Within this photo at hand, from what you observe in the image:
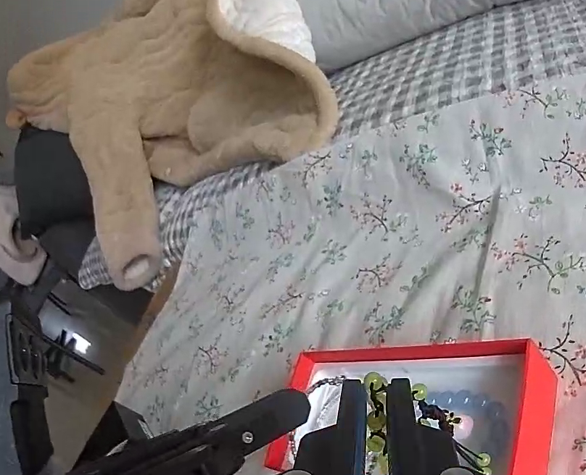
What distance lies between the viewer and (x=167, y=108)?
103.9 centimetres

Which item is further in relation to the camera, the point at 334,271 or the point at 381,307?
the point at 334,271

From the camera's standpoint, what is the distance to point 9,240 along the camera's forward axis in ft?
4.52

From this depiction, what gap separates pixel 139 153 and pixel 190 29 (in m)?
0.33

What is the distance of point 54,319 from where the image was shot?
2724 mm

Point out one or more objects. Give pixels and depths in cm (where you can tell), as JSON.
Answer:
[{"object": "beige blanket", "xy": [174, 79], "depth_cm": 101.5}, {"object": "green bead bracelet", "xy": [373, 428]}]

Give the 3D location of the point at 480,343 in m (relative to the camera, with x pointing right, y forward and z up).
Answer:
(0.102, 0.224, -0.058)

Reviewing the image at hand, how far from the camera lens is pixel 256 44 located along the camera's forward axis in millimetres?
636

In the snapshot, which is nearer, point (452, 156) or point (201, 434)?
point (201, 434)

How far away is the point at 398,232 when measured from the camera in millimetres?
459

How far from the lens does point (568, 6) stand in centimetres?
47.7

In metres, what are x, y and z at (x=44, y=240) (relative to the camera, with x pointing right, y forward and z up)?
(-0.923, 1.463, 0.012)

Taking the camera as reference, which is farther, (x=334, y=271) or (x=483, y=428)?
(x=334, y=271)

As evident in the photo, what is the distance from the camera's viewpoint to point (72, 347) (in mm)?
2488

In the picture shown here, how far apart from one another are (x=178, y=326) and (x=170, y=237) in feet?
1.03

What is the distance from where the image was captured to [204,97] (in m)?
0.98

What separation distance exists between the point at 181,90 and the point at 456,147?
78.3 cm

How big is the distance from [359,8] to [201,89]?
44.9cm
